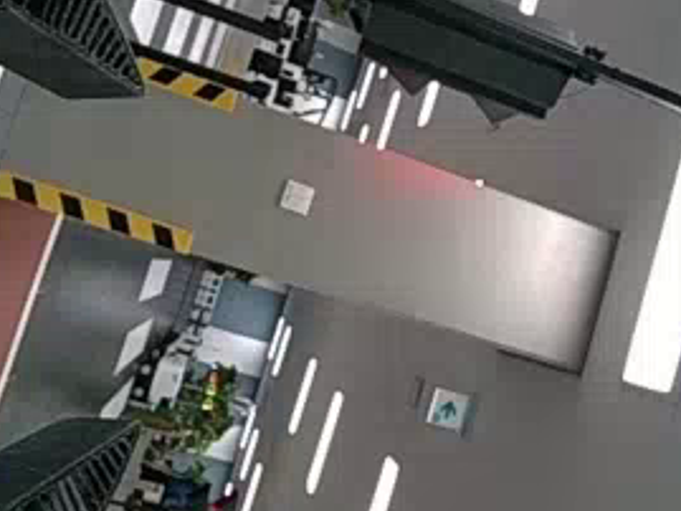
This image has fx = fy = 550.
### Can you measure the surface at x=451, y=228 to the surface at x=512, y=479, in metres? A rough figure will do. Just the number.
1.4

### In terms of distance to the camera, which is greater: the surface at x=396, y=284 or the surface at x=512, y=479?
surface at x=512, y=479

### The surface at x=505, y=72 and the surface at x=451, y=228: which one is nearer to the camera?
surface at x=505, y=72

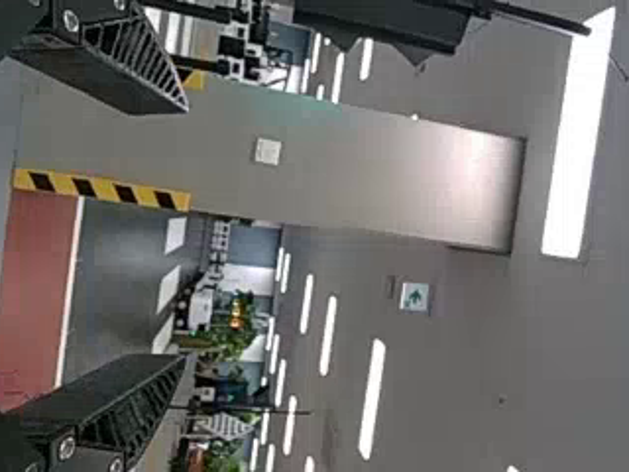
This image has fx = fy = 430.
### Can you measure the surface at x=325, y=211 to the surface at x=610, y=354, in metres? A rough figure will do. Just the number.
1.5

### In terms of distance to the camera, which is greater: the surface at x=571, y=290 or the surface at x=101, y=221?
surface at x=101, y=221

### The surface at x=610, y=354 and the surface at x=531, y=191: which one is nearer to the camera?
surface at x=610, y=354

